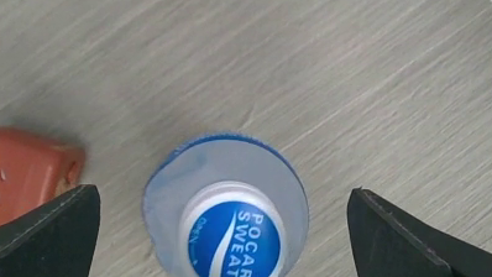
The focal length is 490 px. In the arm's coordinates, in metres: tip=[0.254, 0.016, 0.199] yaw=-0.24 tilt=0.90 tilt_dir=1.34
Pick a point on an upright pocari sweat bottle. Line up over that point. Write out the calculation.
Upright pocari sweat bottle: at (231, 244)
Spot straight below the gripper: (221, 202)
Error right in the picture ≈ 0.003 m
Error up in the picture ≈ -0.013 m
Picture right, in the arm's axes = (cos(yaw), sin(yaw)) = (cos(-0.24), sin(-0.24)) = (0.971, -0.238)
Picture up, in the arm's axes = (-sin(yaw), cos(yaw)) = (0.238, 0.971)
Move = error right * picture right + error up * picture up = 0.003 * (0.971, -0.238) + (-0.013) * (0.238, 0.971) = (0.000, -0.013) m
New position = tip + move = (0.254, 0.016) + (0.000, -0.013) = (0.254, 0.003) m
Distance to move = sqrt(0.000^2 + (-0.013)^2) = 0.013 m
Lined up before moving (within 0.02 m)? 0.013 < 0.02, so yes
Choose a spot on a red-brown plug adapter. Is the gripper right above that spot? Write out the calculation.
Red-brown plug adapter: at (10, 176)
Spot straight below the gripper: (221, 202)
Error right in the picture ≈ -0.123 m
Error up in the picture ≈ 0.003 m
Picture right, in the arm's axes = (cos(yaw), sin(yaw)) = (cos(-0.24), sin(-0.24)) = (0.971, -0.238)
Picture up, in the arm's axes = (-sin(yaw), cos(yaw)) = (0.238, 0.971)
Move = error right * picture right + error up * picture up = -0.123 * (0.971, -0.238) + 0.003 * (0.238, 0.971) = (-0.119, 0.032) m
New position = tip + move = (0.254, 0.016) + (-0.119, 0.032) = (0.135, 0.048) m
Distance to move = sqrt((-0.119)^2 + 0.032^2) = 0.123 m
Lined up (within 0.02 m)? 0.123 >= 0.02, so no
